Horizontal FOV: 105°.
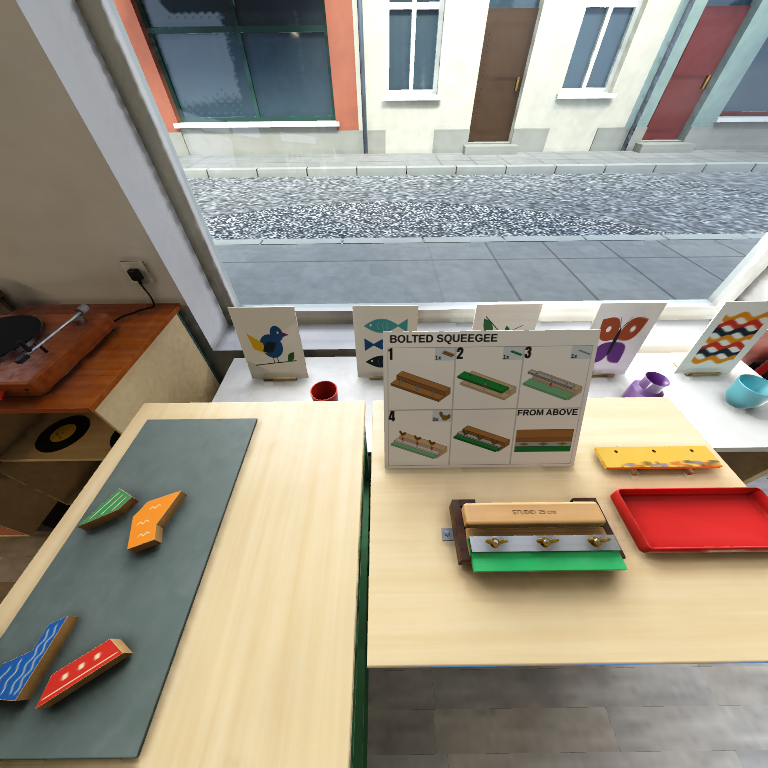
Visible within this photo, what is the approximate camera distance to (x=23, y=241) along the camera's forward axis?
39.34 inches

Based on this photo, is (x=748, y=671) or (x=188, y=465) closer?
(x=188, y=465)

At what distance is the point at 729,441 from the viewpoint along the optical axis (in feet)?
3.37

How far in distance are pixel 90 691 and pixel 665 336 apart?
2133 mm

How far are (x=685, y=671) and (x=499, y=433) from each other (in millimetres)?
1254

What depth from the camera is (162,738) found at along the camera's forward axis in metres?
0.39

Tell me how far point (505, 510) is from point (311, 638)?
0.38 meters

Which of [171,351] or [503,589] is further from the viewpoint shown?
[171,351]

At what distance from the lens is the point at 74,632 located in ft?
1.51

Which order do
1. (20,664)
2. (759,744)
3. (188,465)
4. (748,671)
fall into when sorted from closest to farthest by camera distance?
(20,664) → (188,465) → (759,744) → (748,671)

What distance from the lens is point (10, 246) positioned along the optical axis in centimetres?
101.1

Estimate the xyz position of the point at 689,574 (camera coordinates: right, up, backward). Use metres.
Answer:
(0.536, -0.334, -0.513)

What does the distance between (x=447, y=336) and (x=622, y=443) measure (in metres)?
0.52

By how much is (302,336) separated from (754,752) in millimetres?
2109

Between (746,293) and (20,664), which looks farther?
(746,293)

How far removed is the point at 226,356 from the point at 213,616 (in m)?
1.14

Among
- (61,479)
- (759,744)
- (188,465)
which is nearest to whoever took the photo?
(188,465)

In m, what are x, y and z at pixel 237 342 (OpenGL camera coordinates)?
(-0.700, 0.198, -1.398)

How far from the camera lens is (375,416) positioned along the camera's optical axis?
754 millimetres

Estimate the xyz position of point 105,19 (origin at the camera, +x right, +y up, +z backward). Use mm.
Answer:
(-744, 974, -781)

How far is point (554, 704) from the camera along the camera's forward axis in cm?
96.1

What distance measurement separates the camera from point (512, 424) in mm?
620

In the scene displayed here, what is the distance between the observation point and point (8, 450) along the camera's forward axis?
3.642 feet
